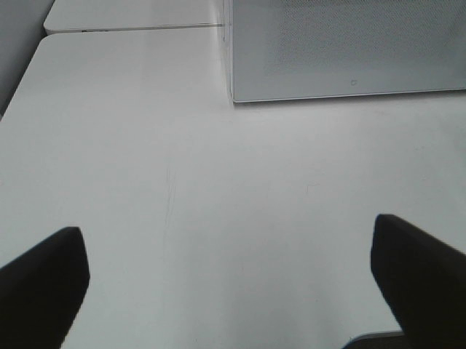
Own-frame vertical TCP shift toward the microwave at column 342, row 51 - up
range to the microwave at column 342, row 51 - 46.2 cm
the microwave at column 342, row 51 offset left or right of the jaws - right 14.7 cm
